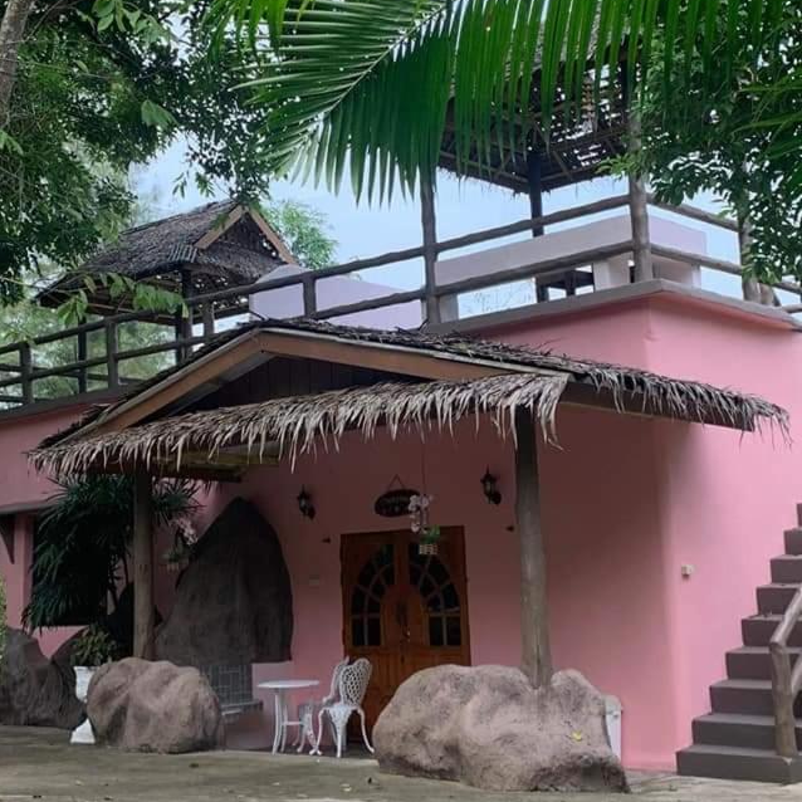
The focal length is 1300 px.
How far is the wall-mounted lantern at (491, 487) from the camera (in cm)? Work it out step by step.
Edge pixels: (488, 468), (496, 507)
Real span ≈ 33.8 cm
Apparent span = √((496 - 488)² + (507 - 468)²) = 40 px
Distance from the camera = focal length · real span / apparent span = 1300 · 33.8 / 40 = 1098.5 cm
